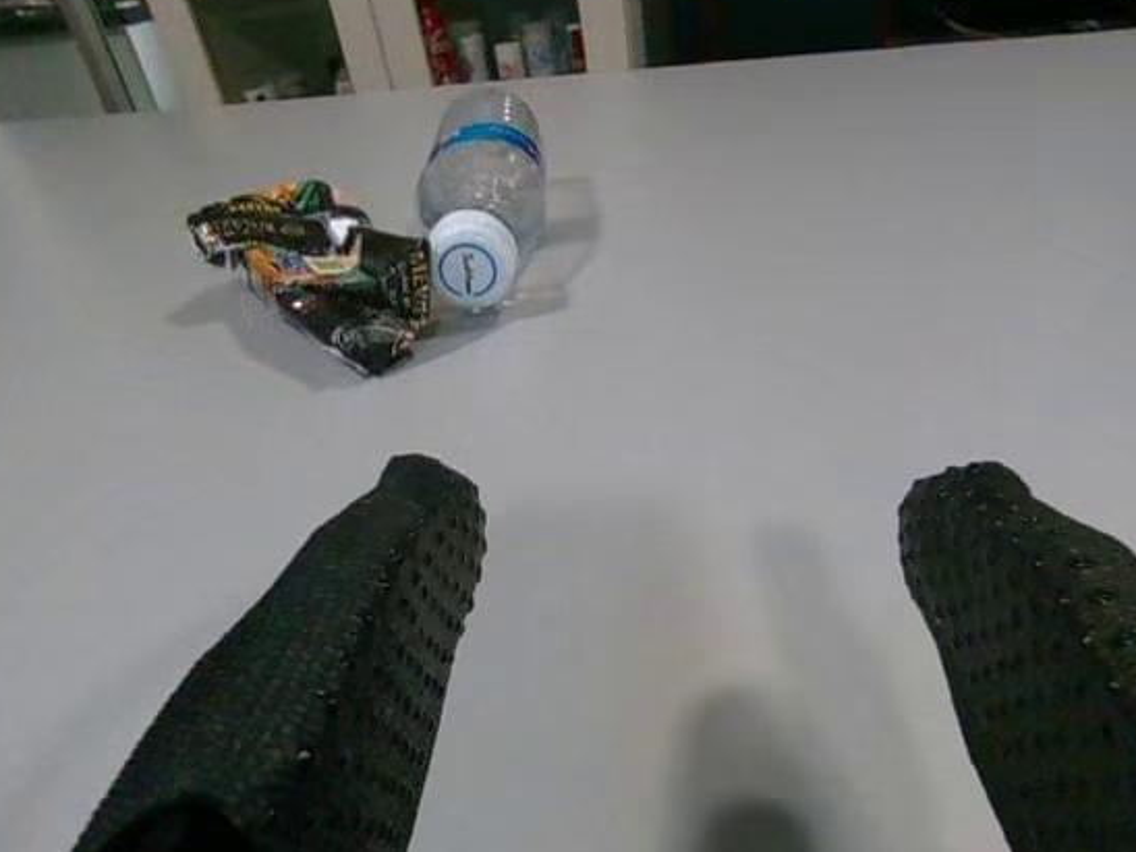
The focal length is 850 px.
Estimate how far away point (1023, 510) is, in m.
0.085
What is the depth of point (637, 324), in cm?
29.2
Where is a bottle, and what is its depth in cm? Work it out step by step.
Pixel: (484, 179)
Opposite edges: (417, 199), (544, 199)
Size in the image = 544 - 417 = 127 px
Actual size ≈ 4.9 cm
Distance from the camera = focal length · actual size / size in the image = 850 · 4.9 / 127 = 32.8 cm
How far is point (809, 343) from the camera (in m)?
0.265
